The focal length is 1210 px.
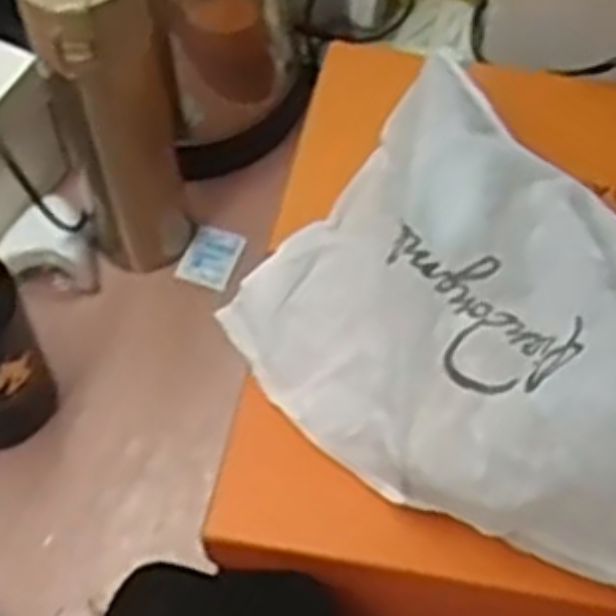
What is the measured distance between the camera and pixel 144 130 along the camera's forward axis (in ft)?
2.410

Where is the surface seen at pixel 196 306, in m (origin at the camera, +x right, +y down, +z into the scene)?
(-0.073, -0.001, 0.805)

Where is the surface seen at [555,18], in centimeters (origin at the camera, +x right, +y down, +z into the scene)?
(15.9, -18.6, 76.3)

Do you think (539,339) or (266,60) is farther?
(266,60)

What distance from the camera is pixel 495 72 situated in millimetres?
775

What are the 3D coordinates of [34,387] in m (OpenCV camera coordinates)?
(-0.164, 0.048, 0.744)

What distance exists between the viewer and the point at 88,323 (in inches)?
31.12

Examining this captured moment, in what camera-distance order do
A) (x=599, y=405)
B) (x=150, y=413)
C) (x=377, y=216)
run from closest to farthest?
(x=599, y=405) < (x=377, y=216) < (x=150, y=413)

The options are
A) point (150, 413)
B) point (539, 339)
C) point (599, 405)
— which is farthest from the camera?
point (150, 413)

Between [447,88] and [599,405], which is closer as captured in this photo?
[599,405]

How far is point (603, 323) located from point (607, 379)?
41 mm

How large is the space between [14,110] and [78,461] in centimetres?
22.3

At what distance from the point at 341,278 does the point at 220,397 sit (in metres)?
0.154

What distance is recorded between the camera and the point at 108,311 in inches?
31.39

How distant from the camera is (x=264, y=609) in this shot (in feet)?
2.159

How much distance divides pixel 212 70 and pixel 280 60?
0.050 m

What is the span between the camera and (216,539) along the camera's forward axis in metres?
0.621

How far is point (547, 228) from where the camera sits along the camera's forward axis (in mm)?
606

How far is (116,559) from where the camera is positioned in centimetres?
70.8

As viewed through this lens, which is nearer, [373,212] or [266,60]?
[373,212]

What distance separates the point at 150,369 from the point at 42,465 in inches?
3.53

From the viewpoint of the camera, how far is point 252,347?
665 mm

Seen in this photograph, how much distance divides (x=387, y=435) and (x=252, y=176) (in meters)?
0.333
